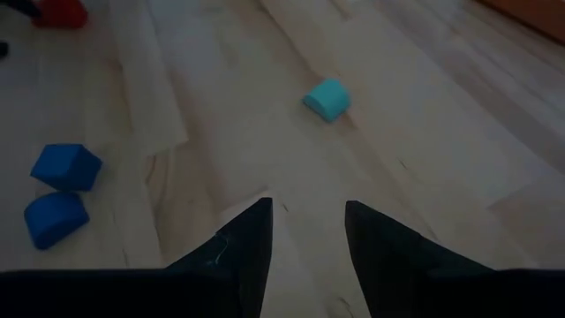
Which of the blue block at x=67, y=166 or the small light-blue block at x=327, y=100 survives longer if the picture is cropped upward from its bottom? -> the small light-blue block
In standard image coordinates, where y grows downward, which of the blue block at x=67, y=166 or the small light-blue block at x=327, y=100 has the larger y value? -> the blue block
If this image were rotated a full 360 degrees, on which side of the small light-blue block at x=327, y=100 would the blue block at x=67, y=166 be, left or right? -> left
Taking error as where the robot ended minus where it should be, in image x increasing rightward: if it should be at the small light-blue block at x=327, y=100 but ended at the blue block at x=67, y=166, is the error positive or negative? -> negative
